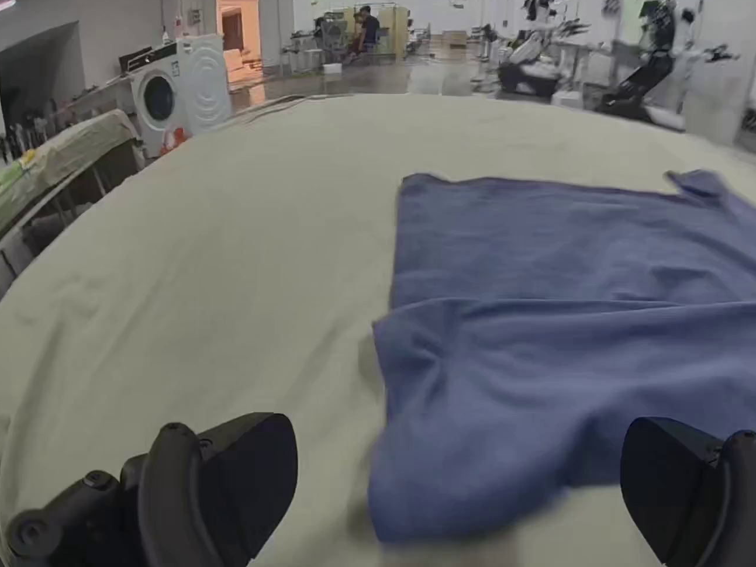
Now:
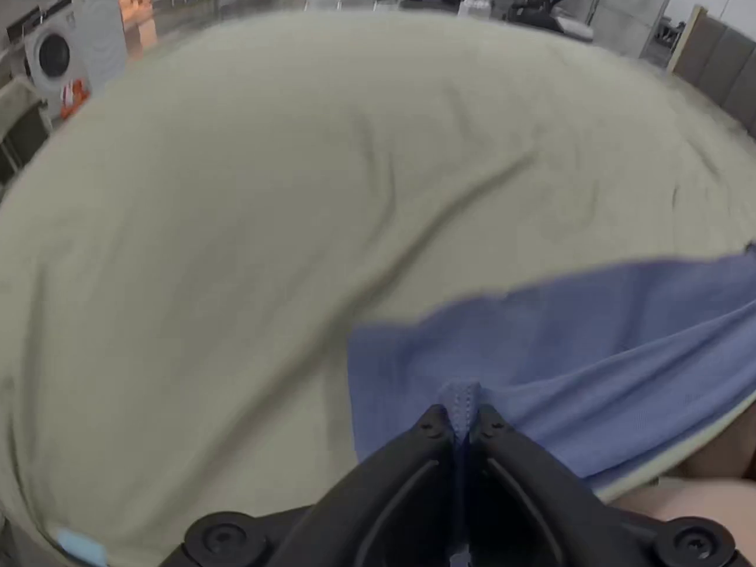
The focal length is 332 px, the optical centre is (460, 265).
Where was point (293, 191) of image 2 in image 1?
[316, 328]
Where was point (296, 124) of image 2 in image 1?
[348, 227]
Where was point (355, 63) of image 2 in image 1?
[434, 155]
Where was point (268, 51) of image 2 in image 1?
[344, 133]
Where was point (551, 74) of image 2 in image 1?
[656, 172]
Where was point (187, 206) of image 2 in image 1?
[196, 315]
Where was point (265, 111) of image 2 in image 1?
[318, 205]
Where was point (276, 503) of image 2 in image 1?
out of view
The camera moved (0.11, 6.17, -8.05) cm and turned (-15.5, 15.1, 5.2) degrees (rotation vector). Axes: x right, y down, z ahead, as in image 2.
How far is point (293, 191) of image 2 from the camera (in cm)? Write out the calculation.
Match in image 1: (316, 328)
Lens distortion: too large to triangulate
Estimated depth: about 25.1 cm
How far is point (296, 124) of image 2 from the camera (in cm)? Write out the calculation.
Match in image 1: (348, 227)
Lens distortion: too large to triangulate
Estimated depth: about 31.7 cm
